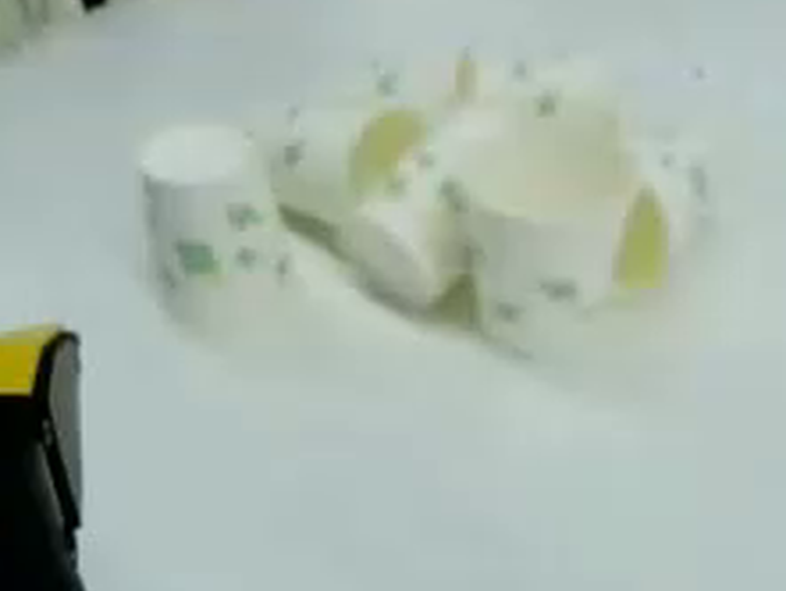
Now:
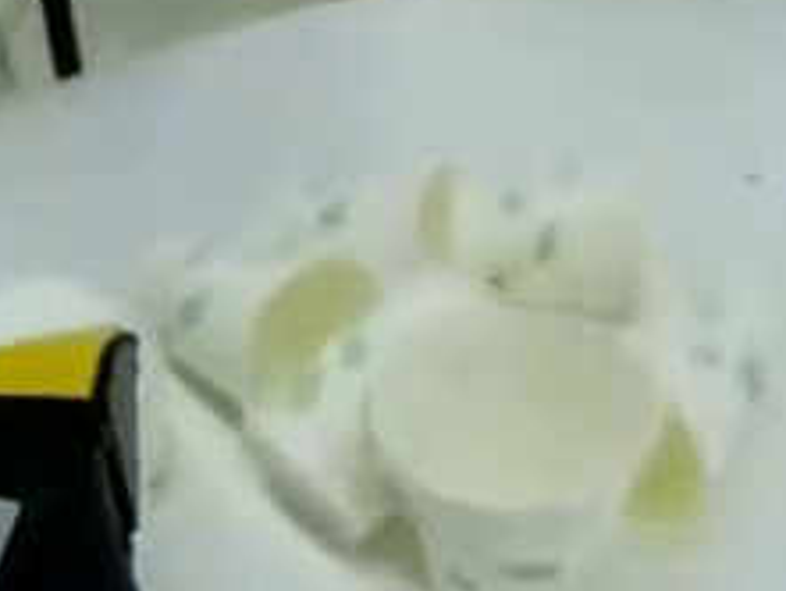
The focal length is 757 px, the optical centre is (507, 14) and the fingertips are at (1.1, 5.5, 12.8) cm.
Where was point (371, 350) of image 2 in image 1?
[438, 159]
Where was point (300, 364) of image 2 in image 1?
[387, 174]
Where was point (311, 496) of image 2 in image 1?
[403, 269]
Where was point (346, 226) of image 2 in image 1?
[396, 92]
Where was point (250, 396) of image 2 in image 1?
[353, 201]
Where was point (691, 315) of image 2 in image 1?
[655, 140]
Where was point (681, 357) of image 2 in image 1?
[650, 159]
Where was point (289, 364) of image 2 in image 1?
[379, 174]
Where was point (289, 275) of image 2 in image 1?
[367, 122]
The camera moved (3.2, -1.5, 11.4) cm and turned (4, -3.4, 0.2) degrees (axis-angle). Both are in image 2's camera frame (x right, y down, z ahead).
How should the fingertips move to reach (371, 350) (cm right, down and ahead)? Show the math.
In image 1: (438, 159)
Lens distortion: too large to triangulate
Depth ≈ 21.5 cm
Right of the camera ≈ -4.2 cm
Down from the camera ≈ 10.4 cm
Offset = (right, down, depth) - fingertips = (-4.2, 10.4, 21.5) - (1.1, 5.5, 12.8) = (-5.3, 4.9, 8.7) cm
Between the fingers? no
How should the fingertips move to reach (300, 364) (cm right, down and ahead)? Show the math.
In image 1: (387, 174)
Lens distortion: too large to triangulate
Depth ≈ 21.2 cm
Right of the camera ≈ -6.5 cm
Down from the camera ≈ 11.0 cm
Offset = (right, down, depth) - fingertips = (-6.5, 11.0, 21.2) - (1.1, 5.5, 12.8) = (-7.6, 5.5, 8.4) cm
Between the fingers? no
